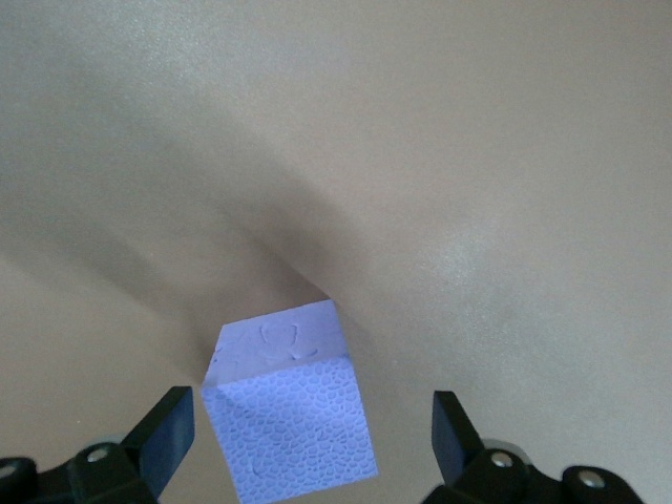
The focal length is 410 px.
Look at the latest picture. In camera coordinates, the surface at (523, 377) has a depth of 24.1 cm.
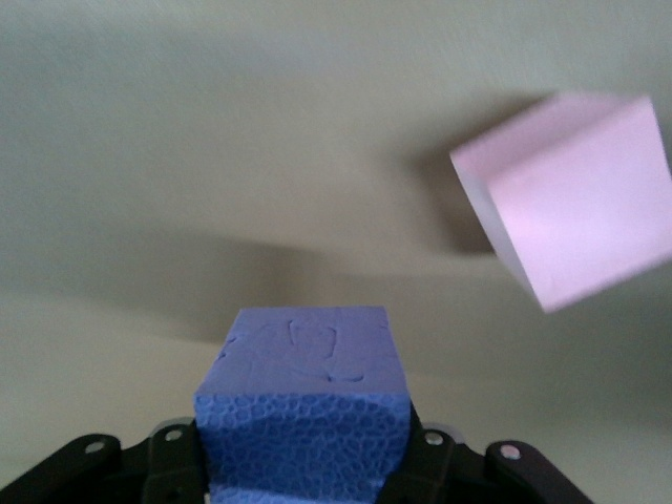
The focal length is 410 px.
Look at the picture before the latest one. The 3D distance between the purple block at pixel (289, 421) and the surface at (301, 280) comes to 7.4 cm.
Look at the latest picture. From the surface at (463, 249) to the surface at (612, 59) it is 10.9 cm.
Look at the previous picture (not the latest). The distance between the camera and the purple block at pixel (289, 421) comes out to 16.1 cm.
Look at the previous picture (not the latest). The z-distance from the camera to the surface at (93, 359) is 21.2 cm.
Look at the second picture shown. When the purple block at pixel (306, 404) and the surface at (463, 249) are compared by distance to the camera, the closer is the purple block at pixel (306, 404).
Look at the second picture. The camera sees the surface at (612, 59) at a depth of 18.1 cm.
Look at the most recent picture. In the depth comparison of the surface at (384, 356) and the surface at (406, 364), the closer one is the surface at (384, 356).
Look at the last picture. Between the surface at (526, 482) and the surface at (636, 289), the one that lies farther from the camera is the surface at (636, 289).
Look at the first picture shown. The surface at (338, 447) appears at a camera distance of 16.6 cm.
